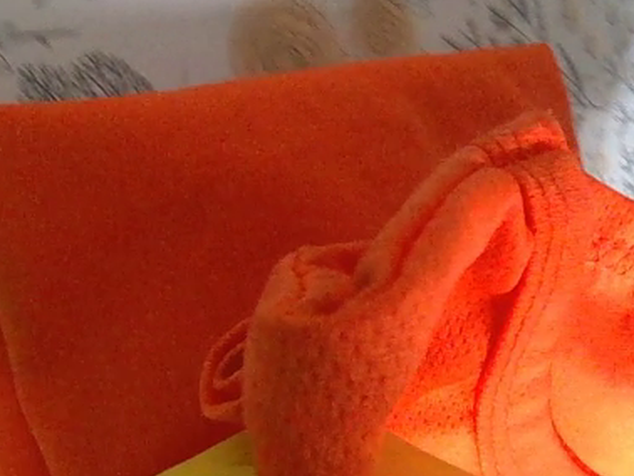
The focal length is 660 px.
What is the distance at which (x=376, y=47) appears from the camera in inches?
8.36

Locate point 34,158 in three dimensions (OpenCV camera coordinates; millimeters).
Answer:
(-56, -16, 127)

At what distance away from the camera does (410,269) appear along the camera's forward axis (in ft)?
0.245

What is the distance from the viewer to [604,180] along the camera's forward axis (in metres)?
0.297

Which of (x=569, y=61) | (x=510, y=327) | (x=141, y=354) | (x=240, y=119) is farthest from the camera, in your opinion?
(x=569, y=61)

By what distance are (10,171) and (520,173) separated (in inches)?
3.67

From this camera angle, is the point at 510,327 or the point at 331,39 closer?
the point at 510,327

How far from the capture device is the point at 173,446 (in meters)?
0.123

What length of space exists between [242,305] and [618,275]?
0.241 feet

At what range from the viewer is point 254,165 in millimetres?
150

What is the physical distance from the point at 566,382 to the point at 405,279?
0.168ft

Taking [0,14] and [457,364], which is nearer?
[457,364]

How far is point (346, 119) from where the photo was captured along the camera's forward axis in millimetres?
172

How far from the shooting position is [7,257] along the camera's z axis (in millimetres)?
123

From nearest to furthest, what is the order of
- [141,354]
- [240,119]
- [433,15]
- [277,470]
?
1. [277,470]
2. [141,354]
3. [240,119]
4. [433,15]

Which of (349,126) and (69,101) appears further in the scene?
(349,126)

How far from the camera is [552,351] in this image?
0.104 meters

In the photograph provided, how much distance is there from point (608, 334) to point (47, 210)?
0.105m

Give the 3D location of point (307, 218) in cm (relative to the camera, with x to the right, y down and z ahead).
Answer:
(-0.2, -0.5, 15.3)

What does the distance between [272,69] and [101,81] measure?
0.168 feet

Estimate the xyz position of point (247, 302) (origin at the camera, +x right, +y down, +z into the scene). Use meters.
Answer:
(-0.015, 0.014, 0.141)

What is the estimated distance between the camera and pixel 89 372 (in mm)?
125
